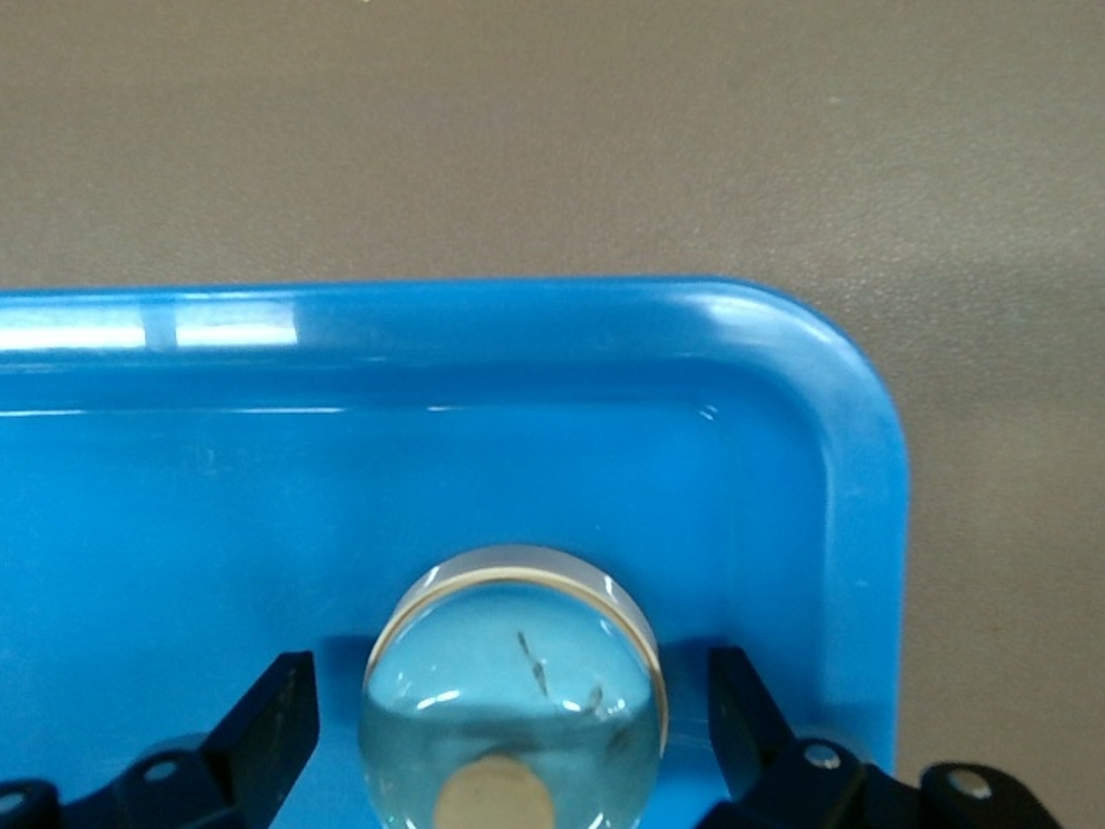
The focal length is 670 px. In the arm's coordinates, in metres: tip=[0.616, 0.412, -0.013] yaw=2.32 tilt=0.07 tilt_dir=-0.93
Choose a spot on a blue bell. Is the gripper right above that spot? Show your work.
Blue bell: pixel (513, 674)
Where the gripper would land: (512, 660)
Offset right in the picture ≈ 0.007 m
Offset up in the picture ≈ 0.021 m, ignoring height (the point only appears below the landing spot because of the viewpoint)
Picture right, in the arm's axes = (cos(yaw), sin(yaw)) = (cos(2.32), sin(2.32)) = (-0.681, 0.732)
Picture up, in the arm's axes = (-sin(yaw), cos(yaw)) = (-0.732, -0.681)
Move = offset right × picture right + offset up × picture up = 0.007 × (-0.681, 0.732) + 0.021 × (-0.732, -0.681) = (-0.020, -0.009) m
New position = tip + move = (0.616, 0.412) + (-0.020, -0.009) = (0.596, 0.403) m
Length of the move = √((-0.020)² + (-0.009)²) = 0.022 m
Lined up (within 0.02 m)? 0.022 ≥ 0.02, so no
